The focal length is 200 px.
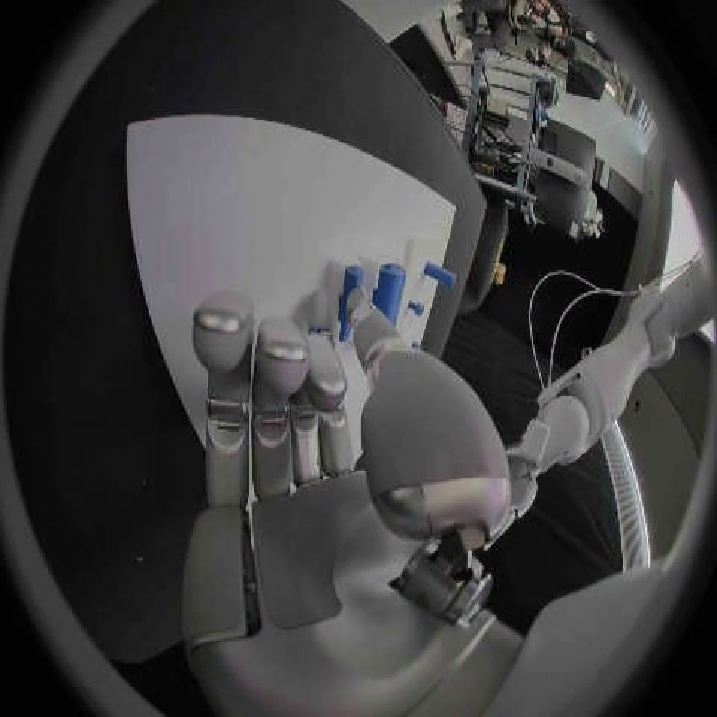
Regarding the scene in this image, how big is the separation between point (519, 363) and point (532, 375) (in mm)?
200

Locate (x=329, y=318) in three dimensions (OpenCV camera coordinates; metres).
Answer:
(-0.018, -0.024, 0.151)

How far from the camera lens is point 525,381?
1.648 meters

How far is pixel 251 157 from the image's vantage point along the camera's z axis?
2.60 inches

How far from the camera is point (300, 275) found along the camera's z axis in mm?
117

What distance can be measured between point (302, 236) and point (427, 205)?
6.56 inches

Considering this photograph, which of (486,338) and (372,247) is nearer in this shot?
(372,247)

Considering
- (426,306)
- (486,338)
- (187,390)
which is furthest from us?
(486,338)

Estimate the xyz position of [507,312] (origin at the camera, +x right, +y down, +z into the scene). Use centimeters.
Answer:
(231.1, -54.0, 248.0)

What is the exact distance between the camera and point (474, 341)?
6.461ft

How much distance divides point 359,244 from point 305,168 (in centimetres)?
6.4

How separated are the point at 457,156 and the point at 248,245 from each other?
307mm

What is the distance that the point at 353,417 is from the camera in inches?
10.49

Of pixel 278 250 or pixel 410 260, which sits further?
pixel 410 260

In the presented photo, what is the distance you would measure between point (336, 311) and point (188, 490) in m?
0.163

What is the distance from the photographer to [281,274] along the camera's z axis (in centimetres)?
10.7

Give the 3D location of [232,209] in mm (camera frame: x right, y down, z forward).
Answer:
(-55, -54, 71)

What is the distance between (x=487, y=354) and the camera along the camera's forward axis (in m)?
1.846

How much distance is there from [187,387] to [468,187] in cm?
45.8

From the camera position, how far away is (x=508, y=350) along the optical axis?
6.700ft

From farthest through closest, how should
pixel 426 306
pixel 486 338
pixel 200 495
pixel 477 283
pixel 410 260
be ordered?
pixel 486 338 > pixel 477 283 > pixel 426 306 > pixel 410 260 > pixel 200 495

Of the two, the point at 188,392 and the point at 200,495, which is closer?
the point at 188,392

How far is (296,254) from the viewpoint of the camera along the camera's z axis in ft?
0.355
